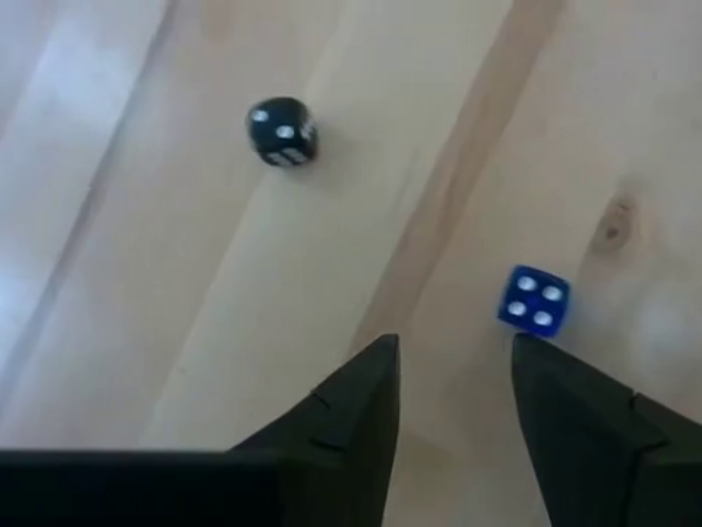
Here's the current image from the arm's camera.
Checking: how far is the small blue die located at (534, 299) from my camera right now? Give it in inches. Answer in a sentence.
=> The small blue die located at (534, 299) is at a depth of 4.2 in.
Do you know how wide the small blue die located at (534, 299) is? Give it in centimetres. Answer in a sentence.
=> Width-wise, the small blue die located at (534, 299) comes in at 1.4 cm.
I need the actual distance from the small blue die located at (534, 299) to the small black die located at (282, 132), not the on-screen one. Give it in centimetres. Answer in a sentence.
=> Between the small blue die located at (534, 299) and the small black die located at (282, 132), the distance is 7.3 cm.
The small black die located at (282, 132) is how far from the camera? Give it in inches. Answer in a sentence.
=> The small black die located at (282, 132) sits 4.6 in from the camera.
